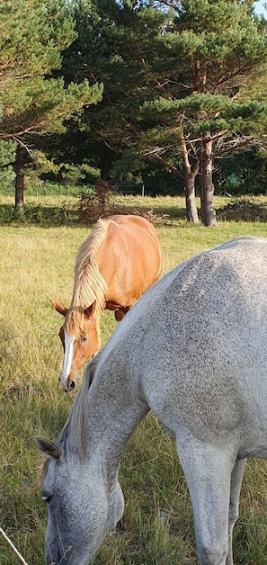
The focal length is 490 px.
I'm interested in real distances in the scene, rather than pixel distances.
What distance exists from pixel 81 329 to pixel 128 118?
15.2 meters

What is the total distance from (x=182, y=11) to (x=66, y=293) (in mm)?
12150

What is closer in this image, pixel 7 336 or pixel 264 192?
pixel 7 336

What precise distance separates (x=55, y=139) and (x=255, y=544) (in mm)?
18615

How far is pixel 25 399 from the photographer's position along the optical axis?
149 inches

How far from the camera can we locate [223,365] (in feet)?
5.41

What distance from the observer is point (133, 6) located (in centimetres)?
1603

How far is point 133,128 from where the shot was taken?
16.9m

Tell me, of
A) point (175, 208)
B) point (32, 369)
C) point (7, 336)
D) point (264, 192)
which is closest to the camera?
point (32, 369)

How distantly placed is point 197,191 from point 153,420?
1101 inches

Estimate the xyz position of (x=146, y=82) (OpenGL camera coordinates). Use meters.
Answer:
(0.42, 6.73, -16.39)

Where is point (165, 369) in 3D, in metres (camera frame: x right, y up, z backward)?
(0.12, -0.31, -1.74)

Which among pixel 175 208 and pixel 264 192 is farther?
pixel 264 192

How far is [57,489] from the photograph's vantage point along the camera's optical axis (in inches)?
77.7

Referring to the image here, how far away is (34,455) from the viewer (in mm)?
3162

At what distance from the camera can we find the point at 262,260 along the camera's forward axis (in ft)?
6.17

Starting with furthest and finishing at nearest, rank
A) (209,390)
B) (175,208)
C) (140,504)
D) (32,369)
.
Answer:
1. (175,208)
2. (32,369)
3. (140,504)
4. (209,390)

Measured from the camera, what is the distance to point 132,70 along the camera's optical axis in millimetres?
15977

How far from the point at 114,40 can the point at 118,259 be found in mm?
13877

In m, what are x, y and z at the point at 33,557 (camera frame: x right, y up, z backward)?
(-0.48, -1.33, -2.35)

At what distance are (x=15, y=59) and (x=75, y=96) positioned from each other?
6.70ft

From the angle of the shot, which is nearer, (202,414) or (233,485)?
(202,414)

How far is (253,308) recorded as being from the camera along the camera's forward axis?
5.52 feet
